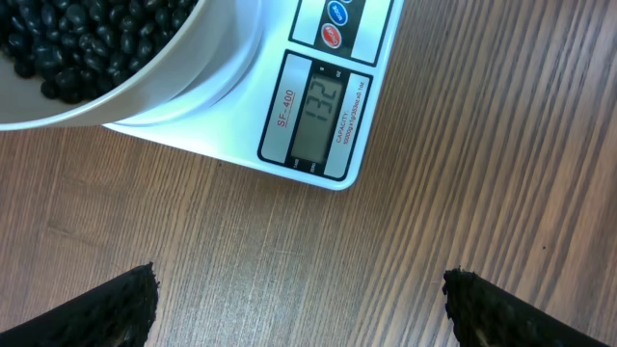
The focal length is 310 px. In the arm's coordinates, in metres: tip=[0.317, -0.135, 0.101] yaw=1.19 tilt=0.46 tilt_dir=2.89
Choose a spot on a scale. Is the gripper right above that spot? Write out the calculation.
Scale: pixel (273, 114)
Going straight down, the gripper lands at: (318, 225)
Gap right in the image ≈ -0.027 m
Gap up in the image ≈ 0.069 m
Image right, in the arm's axes = (cos(yaw), sin(yaw)) = (cos(1.19), sin(1.19)) = (0.372, 0.928)
Image up, in the arm's axes = (-sin(yaw), cos(yaw)) = (-0.928, 0.372)
Move = gap right × image right + gap up × image up = -0.027 × (0.372, 0.928) + 0.069 × (-0.928, 0.372) = (-0.074, 0.001) m
Target = tip + move = (0.317, -0.135) + (-0.074, 0.001) = (0.243, -0.134) m
Distance to move = √((-0.074)² + 0.001²) = 0.074 m
Lined up (within 0.02 m)? 0.074 ≥ 0.02, so no
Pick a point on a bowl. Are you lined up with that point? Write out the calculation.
Bowl: pixel (180, 58)
Going straight down, the gripper lands at: (318, 225)
Gap right in the image ≈ -0.049 m
Gap up in the image ≈ 0.077 m
Image right, in the arm's axes = (cos(yaw), sin(yaw)) = (cos(1.19), sin(1.19)) = (0.372, 0.928)
Image up, in the arm's axes = (-sin(yaw), cos(yaw)) = (-0.928, 0.372)
Move = gap right × image right + gap up × image up = -0.049 × (0.372, 0.928) + 0.077 × (-0.928, 0.372) = (-0.090, -0.017) m
Target = tip + move = (0.317, -0.135) + (-0.090, -0.017) = (0.227, -0.152) m
Distance to move = √((-0.090)² + (-0.017)²) = 0.092 m
Lined up (within 0.02 m)? 0.092 ≥ 0.02, so no
